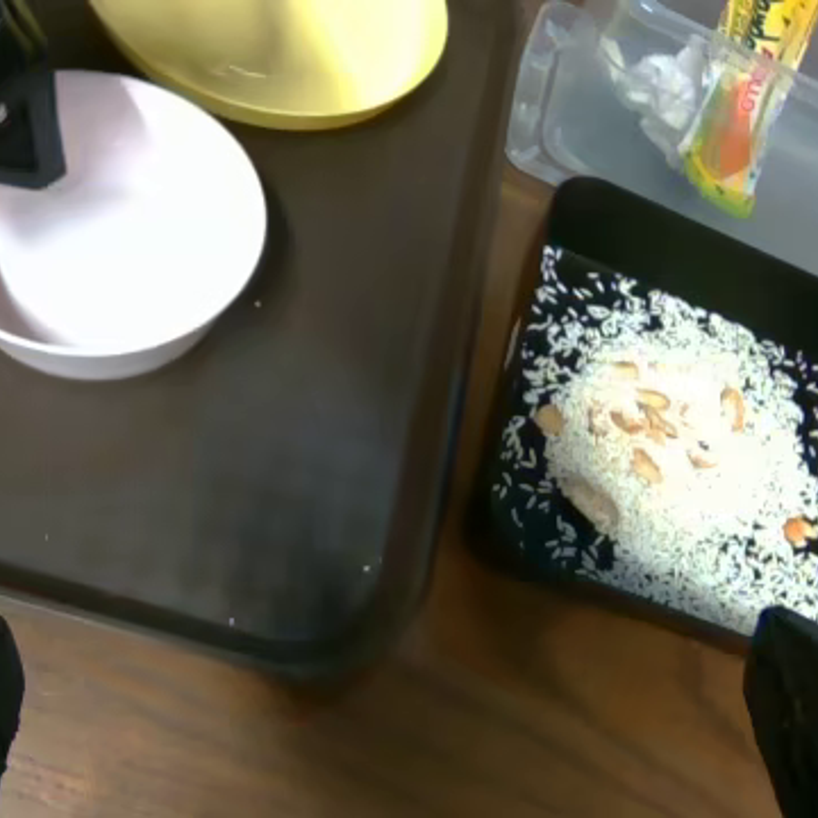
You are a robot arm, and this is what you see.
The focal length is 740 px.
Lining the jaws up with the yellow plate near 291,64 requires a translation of 1.6 in left and 2.9 in up.
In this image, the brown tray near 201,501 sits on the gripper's left.
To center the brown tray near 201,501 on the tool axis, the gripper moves 2.5 in left and 2.9 in down.
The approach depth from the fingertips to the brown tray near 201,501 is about 6.3 in.
